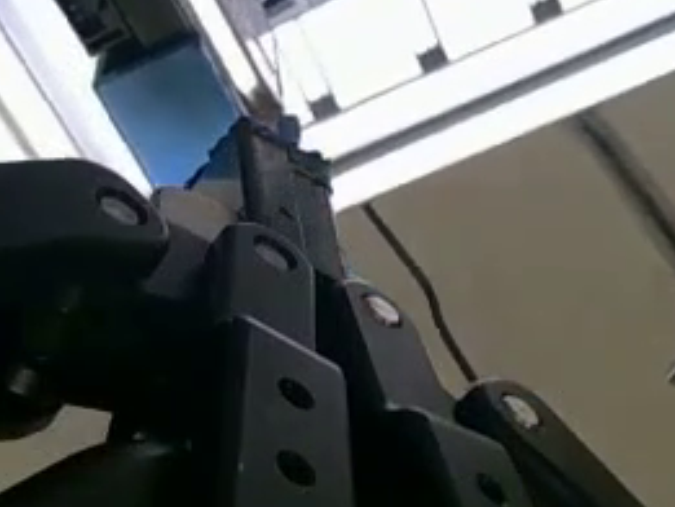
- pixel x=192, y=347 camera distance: 3.9 in
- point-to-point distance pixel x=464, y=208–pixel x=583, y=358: 11.9 in
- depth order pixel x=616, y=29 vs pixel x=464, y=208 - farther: Pixel x=464, y=208
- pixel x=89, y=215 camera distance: 4.0 in
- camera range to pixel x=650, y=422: 58.0 in
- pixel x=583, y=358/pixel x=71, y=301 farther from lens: Pixel x=583, y=358
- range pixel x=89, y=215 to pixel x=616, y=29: 11.1 in
